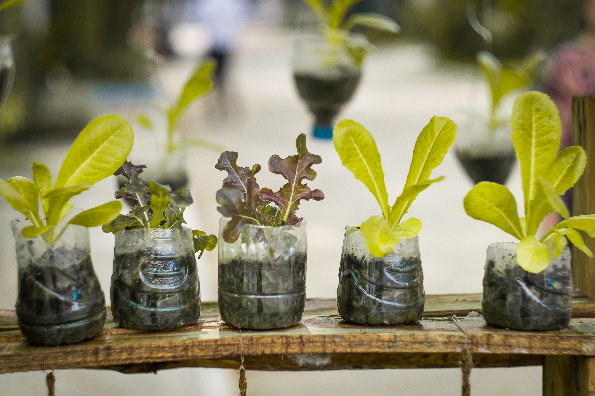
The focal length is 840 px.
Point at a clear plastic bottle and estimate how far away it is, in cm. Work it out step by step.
Pixel: (57, 287)
Edges: (25, 217), (69, 343)
Apparent span = √((69 - 25)² + (343 - 217)²) = 133 px
Actual span ≈ 10.9 cm
Distance = focal length · actual span / apparent span = 840 · 10.9 / 133 = 68.8 cm
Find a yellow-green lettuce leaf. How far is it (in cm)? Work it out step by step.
Pixel: (534, 142)
Edges: (529, 233), (536, 92)
Apparent span = √((536 - 529)² + (233 - 92)²) = 141 px
Actual span ≈ 12.0 cm
Distance = focal length · actual span / apparent span = 840 · 12.0 / 141 = 71.5 cm
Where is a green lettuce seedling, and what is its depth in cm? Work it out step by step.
Pixel: (536, 186)
Edges: (534, 271), (538, 93)
Apparent span = √((538 - 534)² + (271 - 93)²) = 178 px
Actual span ≈ 15.0 cm
Distance = focal length · actual span / apparent span = 840 · 15.0 / 178 = 70.8 cm
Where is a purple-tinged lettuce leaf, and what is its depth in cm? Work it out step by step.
Pixel: (294, 181)
Edges: (282, 224), (304, 135)
Apparent span = √((304 - 282)² + (224 - 135)²) = 92 px
Actual span ≈ 7.8 cm
Distance = focal length · actual span / apparent span = 840 · 7.8 / 92 = 71.2 cm
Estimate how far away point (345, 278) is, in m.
0.726
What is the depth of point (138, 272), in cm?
70.5
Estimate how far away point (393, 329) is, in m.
0.709
